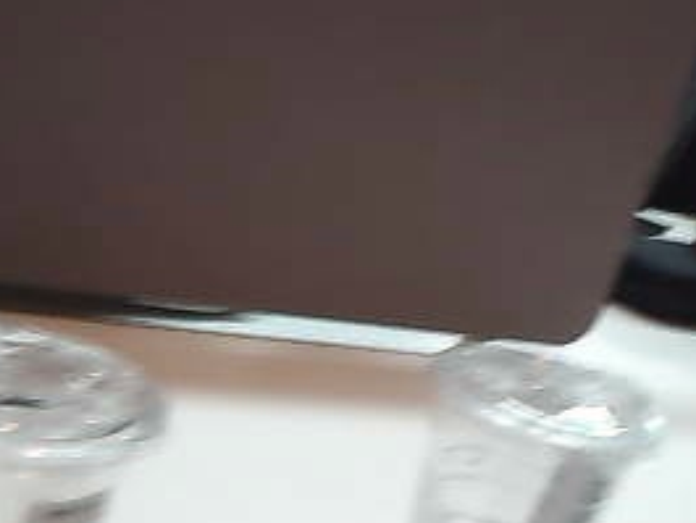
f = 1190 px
I'd like the distance from the camera to point x=539, y=161. In inches, please. Return JSON.
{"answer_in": 33.6}

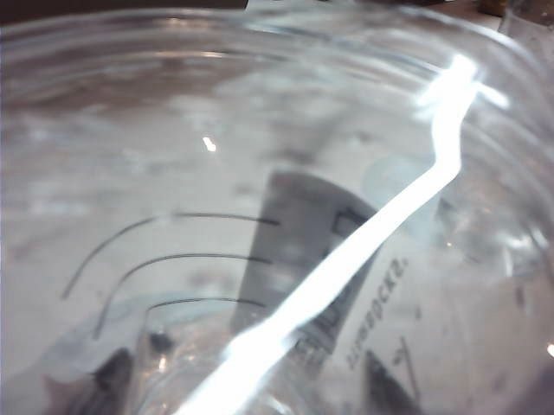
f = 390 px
I'd like the distance from the camera to point x=38, y=245. In inches, please. Return JSON.
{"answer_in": 8.1}

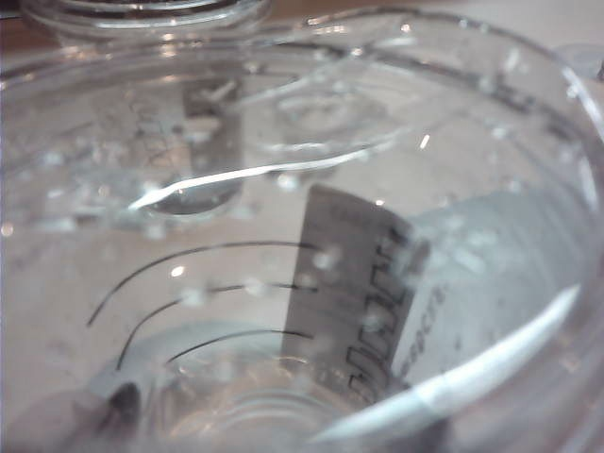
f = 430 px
I'd like the distance from the camera to point x=37, y=37. In inches, please. Return JSON.
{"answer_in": 17.3}

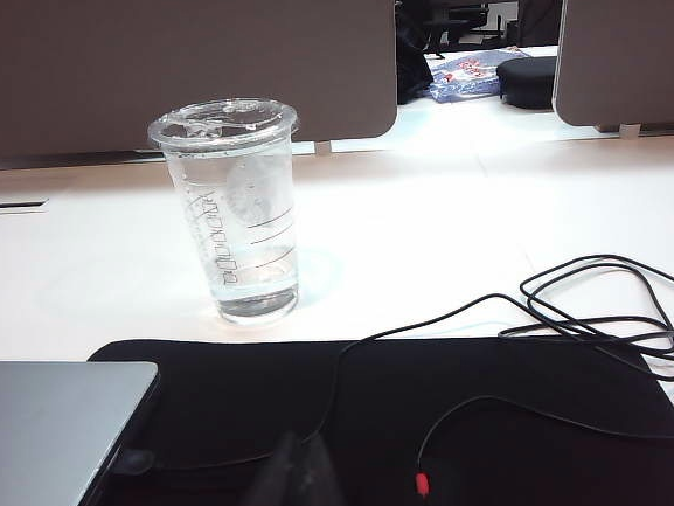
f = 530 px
I'd like the distance from the camera to point x=228, y=146. In inches, please. Return JSON.
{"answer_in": 12.6}

